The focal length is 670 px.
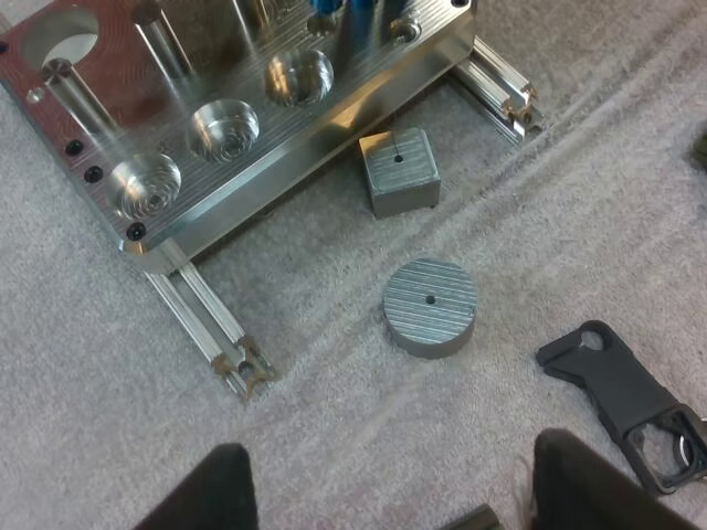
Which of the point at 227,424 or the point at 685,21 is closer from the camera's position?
the point at 227,424

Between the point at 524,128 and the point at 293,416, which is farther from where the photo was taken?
the point at 524,128

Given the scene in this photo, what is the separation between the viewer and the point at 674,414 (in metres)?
0.34

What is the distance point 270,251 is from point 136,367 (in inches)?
4.00

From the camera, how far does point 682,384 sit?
1.164 feet

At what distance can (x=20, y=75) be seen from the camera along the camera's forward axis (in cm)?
40.2

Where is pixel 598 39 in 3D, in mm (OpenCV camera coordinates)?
(150, -155, 441)

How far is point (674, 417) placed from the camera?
0.34 metres

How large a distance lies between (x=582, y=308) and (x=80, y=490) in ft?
0.96

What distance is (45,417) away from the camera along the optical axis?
1.254 ft

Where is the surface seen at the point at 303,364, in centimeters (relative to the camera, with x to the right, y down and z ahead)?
(-3.6, 4.9, 37.8)

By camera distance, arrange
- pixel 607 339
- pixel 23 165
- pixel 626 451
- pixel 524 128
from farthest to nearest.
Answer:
pixel 23 165 → pixel 524 128 → pixel 607 339 → pixel 626 451

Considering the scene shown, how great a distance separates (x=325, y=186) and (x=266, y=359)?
116 millimetres

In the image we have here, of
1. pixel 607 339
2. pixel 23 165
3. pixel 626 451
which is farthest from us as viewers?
pixel 23 165

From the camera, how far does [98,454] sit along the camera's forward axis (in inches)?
14.63

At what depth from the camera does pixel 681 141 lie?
0.41 meters

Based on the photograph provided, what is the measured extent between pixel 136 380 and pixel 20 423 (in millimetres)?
69

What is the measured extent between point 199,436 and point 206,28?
0.24m

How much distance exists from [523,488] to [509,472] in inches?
0.40

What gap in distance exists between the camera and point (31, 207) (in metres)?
0.44

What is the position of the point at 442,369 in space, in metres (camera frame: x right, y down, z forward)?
(0.041, 0.050, 0.370)

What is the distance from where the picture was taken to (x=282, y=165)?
0.38 meters
